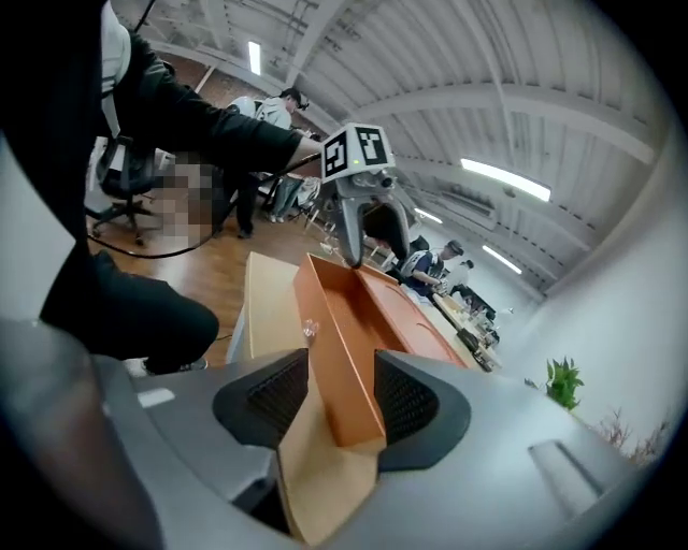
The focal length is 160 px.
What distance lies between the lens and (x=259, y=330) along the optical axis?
0.503 feet

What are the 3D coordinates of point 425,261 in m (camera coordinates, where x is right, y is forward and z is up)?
(1.019, 1.867, 0.110)

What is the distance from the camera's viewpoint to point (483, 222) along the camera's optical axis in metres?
2.96

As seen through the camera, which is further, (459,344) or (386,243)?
(459,344)

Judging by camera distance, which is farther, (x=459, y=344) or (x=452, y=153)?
(x=452, y=153)

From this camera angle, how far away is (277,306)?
7.68 inches

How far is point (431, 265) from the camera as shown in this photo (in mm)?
1849

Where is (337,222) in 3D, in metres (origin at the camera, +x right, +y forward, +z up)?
(-0.007, 0.206, 0.062)

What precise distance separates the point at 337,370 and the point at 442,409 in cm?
9.8

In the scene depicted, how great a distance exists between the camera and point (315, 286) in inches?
7.41

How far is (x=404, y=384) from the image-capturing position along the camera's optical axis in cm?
6.4

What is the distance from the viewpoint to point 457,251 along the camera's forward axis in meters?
1.65

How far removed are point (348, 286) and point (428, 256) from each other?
75.49 inches

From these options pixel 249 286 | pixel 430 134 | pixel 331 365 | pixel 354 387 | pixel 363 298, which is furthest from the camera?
pixel 430 134

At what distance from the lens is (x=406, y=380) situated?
6.3cm

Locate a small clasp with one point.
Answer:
(310,328)

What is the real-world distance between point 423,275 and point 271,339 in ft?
6.42

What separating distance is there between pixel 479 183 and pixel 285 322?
355.9 centimetres
